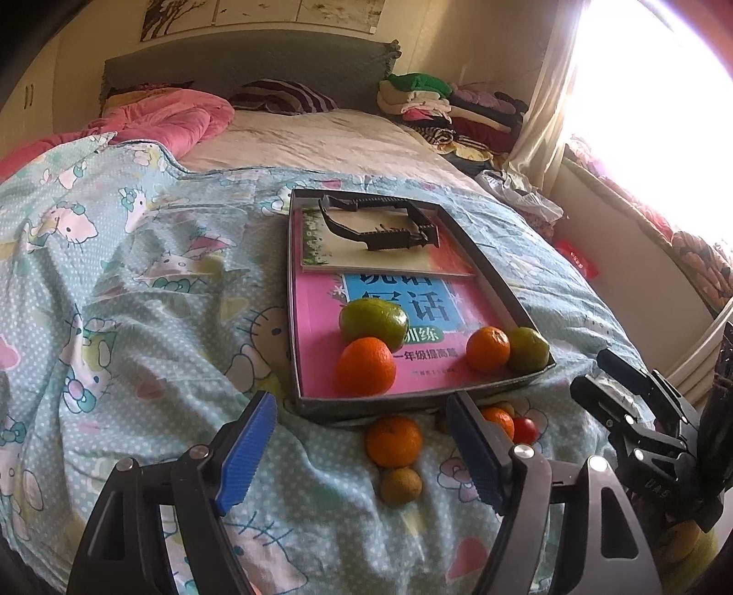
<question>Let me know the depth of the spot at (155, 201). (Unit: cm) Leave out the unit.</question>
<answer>32.9</answer>
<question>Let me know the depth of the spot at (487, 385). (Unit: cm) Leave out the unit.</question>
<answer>18.6</answer>
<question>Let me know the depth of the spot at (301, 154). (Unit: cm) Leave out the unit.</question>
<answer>57.8</answer>
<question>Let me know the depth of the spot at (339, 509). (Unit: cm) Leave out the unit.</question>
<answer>13.7</answer>
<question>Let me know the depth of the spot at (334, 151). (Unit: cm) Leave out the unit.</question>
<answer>64.3</answer>
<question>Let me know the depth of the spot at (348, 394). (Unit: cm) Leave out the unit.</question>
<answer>18.7</answer>
